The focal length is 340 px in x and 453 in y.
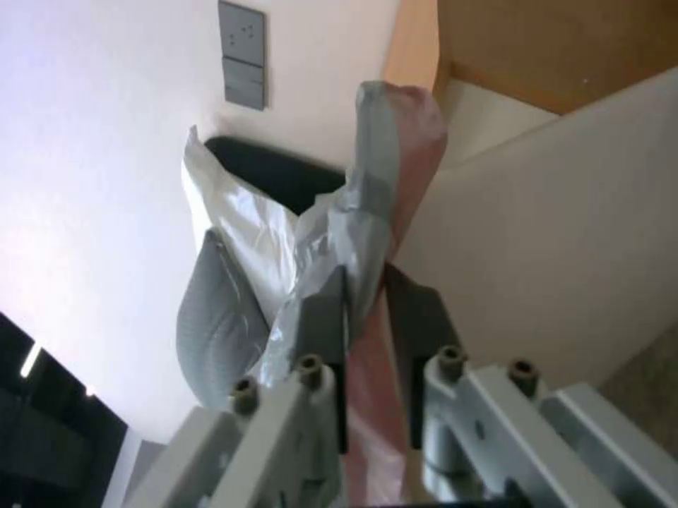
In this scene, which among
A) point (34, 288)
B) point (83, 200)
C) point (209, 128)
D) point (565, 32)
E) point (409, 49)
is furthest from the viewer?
point (34, 288)

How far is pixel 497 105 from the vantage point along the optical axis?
33.5cm

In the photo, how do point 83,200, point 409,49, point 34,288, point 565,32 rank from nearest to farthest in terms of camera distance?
point 565,32 → point 409,49 → point 83,200 → point 34,288

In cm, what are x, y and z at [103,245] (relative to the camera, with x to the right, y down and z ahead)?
(-82.1, -1.4, 118.0)

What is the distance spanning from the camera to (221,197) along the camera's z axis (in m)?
0.825

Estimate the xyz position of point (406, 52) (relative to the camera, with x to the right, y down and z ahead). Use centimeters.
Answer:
(9.0, -20.4, 46.8)

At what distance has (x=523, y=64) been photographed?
13.17 inches

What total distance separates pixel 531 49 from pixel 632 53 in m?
0.145

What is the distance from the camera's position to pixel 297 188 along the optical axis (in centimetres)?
86.4

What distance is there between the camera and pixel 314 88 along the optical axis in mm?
745

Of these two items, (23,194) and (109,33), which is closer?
(109,33)

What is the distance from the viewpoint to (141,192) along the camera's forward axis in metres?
0.997

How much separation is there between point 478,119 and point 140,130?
833 mm

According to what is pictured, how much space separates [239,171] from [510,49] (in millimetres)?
663

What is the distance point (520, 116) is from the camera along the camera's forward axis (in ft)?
1.117

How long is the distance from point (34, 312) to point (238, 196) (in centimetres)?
141.8

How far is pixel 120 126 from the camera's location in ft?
2.820

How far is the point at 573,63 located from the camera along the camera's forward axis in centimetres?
35.6

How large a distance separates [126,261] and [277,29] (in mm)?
927

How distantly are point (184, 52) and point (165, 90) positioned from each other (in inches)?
4.09

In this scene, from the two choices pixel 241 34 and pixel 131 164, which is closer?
pixel 241 34

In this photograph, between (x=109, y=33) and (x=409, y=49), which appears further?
(x=109, y=33)

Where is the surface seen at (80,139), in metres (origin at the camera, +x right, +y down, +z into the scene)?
(-0.681, -0.220, 0.893)
